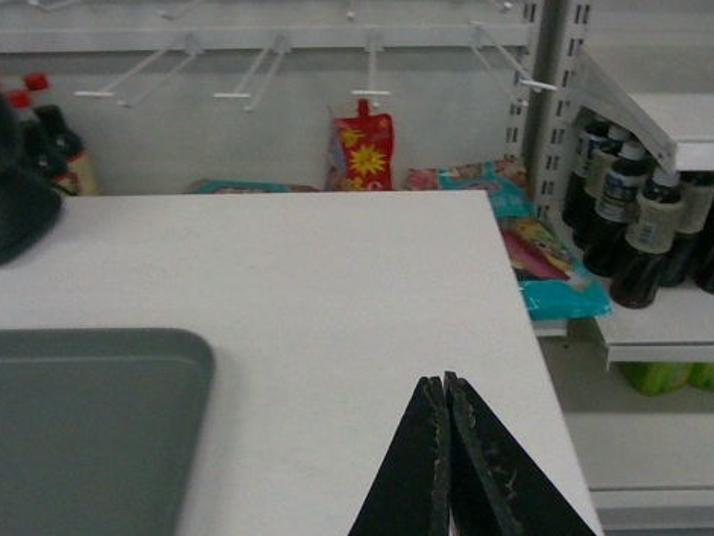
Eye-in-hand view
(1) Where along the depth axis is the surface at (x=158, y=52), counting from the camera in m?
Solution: 0.875 m
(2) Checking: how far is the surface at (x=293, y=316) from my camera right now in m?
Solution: 0.407 m
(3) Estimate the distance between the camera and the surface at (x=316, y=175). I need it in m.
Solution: 1.007 m
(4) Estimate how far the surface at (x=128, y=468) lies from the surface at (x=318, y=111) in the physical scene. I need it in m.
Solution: 0.720 m
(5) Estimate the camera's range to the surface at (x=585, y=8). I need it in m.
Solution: 0.864 m
